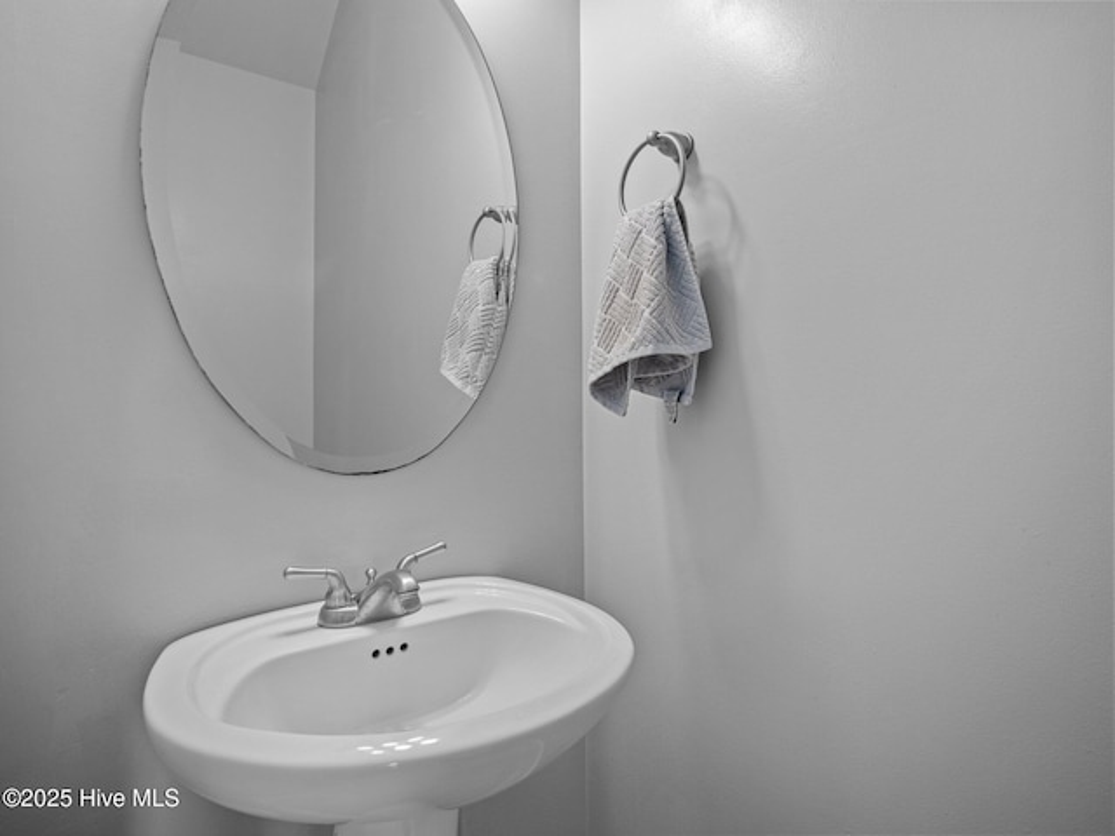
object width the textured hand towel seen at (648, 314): 6.1 inches
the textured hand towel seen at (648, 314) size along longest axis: 12.1 inches
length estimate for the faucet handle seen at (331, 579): 3.9 inches
